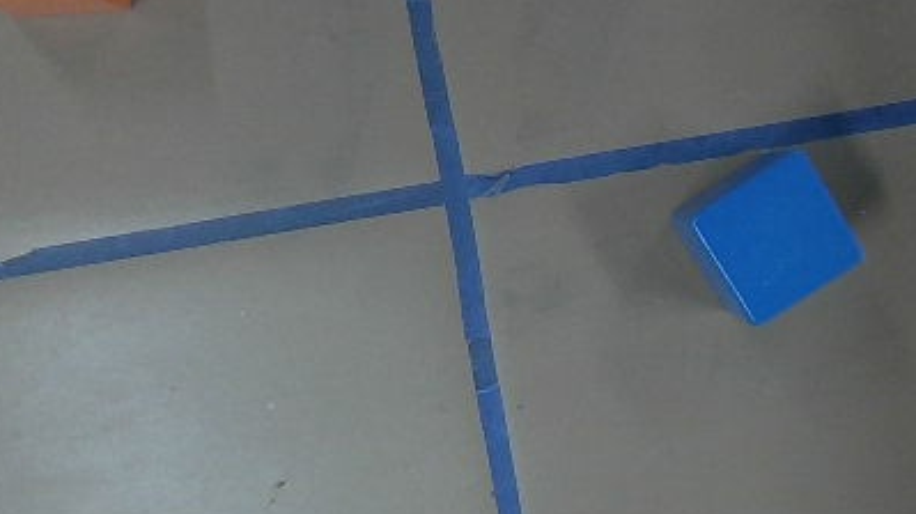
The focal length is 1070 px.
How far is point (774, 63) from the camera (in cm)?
43.5
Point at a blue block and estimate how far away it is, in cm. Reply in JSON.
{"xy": [767, 235], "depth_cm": 39.6}
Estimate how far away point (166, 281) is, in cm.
44.0
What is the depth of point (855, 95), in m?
0.438
